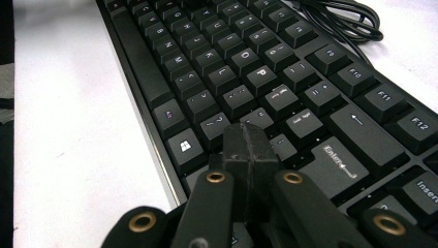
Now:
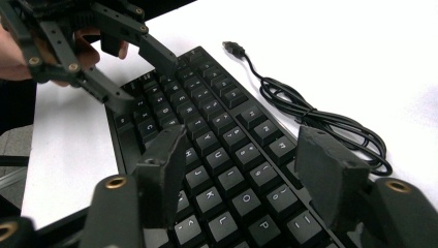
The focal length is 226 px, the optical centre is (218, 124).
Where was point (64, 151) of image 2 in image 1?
[53, 41]
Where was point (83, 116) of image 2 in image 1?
[70, 11]
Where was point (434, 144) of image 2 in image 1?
[424, 22]
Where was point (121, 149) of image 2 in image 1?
[116, 30]
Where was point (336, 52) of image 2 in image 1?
out of view
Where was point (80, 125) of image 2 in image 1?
[67, 19]
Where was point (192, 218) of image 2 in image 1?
[192, 73]
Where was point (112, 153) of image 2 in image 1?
[105, 40]
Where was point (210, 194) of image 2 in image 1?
[209, 55]
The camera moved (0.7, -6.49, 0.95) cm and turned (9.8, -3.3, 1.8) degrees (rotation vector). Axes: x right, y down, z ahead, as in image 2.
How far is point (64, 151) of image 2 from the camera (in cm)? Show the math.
In image 1: (53, 41)
Lens distortion: small
With the camera's turn undone = (53, 41) rotated by (-9.8, 3.3, -1.8) degrees = (77, 89)
Shift in y = 89 - 151 = -62 px
Pixels from centre = 89 - 124 = -35 px
Depth = (focal length * move down - pixels from centre * move ahead) / shift = (226 * (-6.49) - (-35) * 0.95) / (-62) = (-1466.74 - (-33.25)) / (-62) = -1433.49 / (-62) = 23.1 cm
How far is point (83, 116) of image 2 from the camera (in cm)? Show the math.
In image 1: (70, 11)
Lens distortion: small
With the camera's turn undone = (70, 11) rotated by (-9.8, 3.3, -1.8) degrees = (94, 63)
Shift in y = 63 - 116 = -53 px
Pixels from centre = 63 - 124 = -61 px
Depth = (focal length * move down - pixels from centre * move ahead) / shift = (226 * (-6.49) - (-61) * 0.95) / (-53) = (-1466.74 - (-57.95)) / (-53) = -1408.79 / (-53) = 26.6 cm
